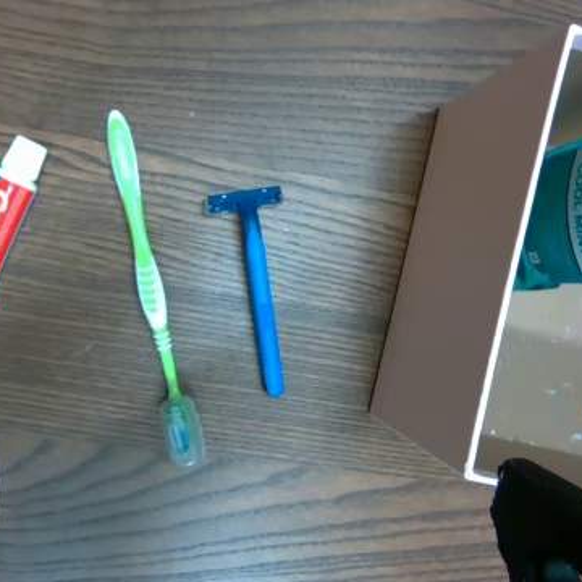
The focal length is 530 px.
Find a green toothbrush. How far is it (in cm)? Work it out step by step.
Location: (181, 421)
Endpoints: (120, 114), (189, 464)
Size in pixels = sqrt((189 - 120)^2 + (464 - 114)^2) = 357 px
Actual size: about 18.5 cm
Depth = focal length * actual size / size in pixels = 530 * 18.5 / 357 = 27.5 cm
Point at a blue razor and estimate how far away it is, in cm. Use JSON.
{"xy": [243, 202], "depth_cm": 27.9}
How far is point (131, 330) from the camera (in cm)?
28.3
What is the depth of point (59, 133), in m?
0.277
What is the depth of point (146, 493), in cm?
28.6
